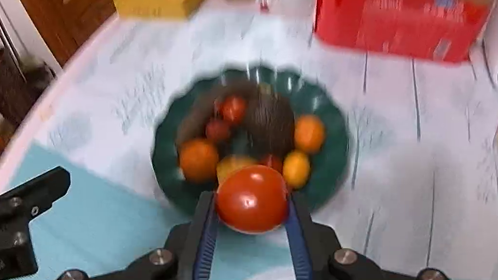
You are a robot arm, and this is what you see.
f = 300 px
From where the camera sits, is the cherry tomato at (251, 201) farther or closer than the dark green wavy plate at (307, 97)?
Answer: closer
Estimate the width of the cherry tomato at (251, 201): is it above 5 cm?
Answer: Nope.
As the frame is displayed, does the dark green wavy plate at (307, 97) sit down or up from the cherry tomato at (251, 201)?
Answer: up
